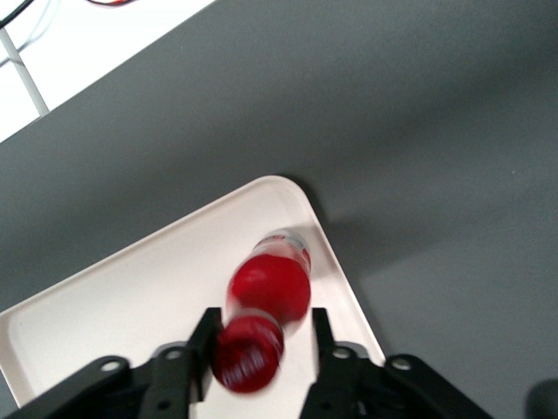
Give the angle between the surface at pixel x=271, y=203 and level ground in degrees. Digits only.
1
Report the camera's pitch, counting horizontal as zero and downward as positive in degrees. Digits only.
80
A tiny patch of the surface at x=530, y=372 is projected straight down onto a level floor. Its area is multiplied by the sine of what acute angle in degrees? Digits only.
90
